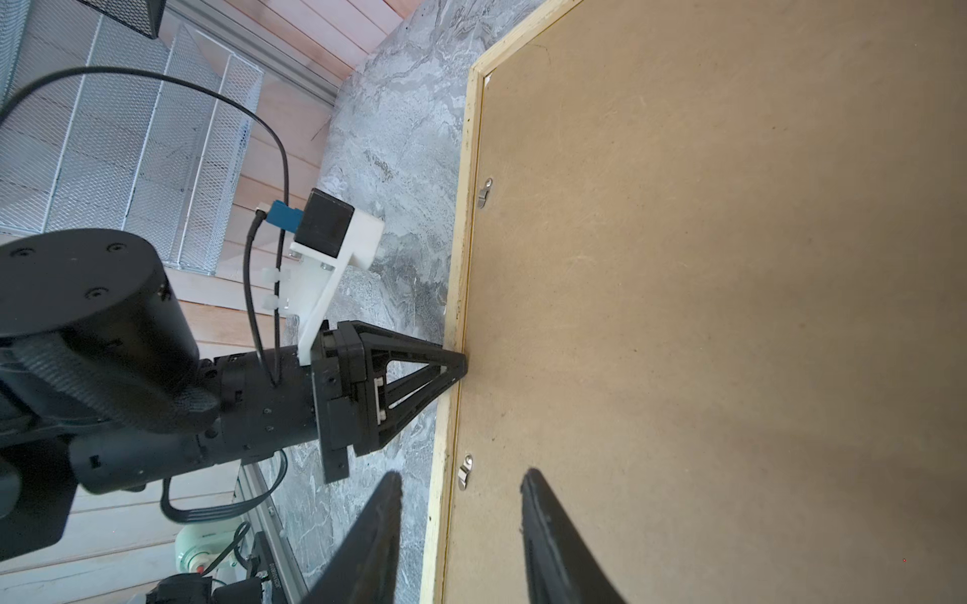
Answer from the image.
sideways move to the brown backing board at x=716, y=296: Right 5 inches.
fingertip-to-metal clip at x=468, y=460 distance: 6 inches.
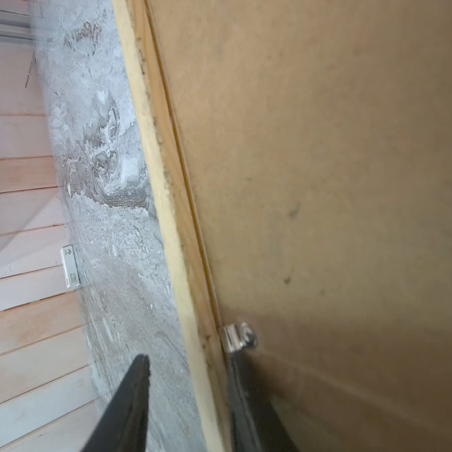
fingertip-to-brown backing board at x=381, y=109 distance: 3 inches.
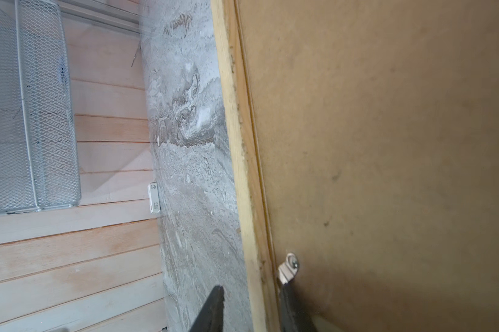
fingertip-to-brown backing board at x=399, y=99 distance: 4 inches.
